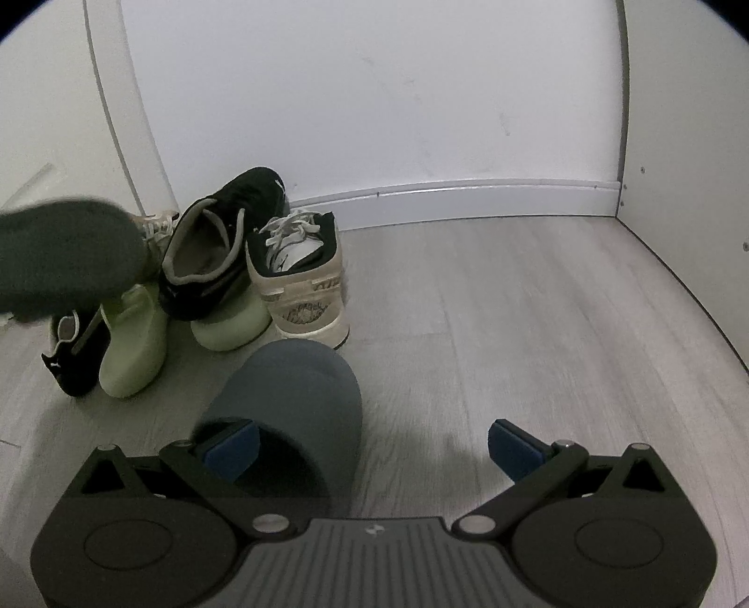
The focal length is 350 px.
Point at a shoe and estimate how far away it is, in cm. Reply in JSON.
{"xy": [295, 262], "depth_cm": 31.3}
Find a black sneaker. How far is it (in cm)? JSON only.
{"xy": [204, 258], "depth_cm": 33.3}
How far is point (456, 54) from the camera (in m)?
0.334
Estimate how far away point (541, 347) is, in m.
0.297
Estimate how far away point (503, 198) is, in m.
0.468
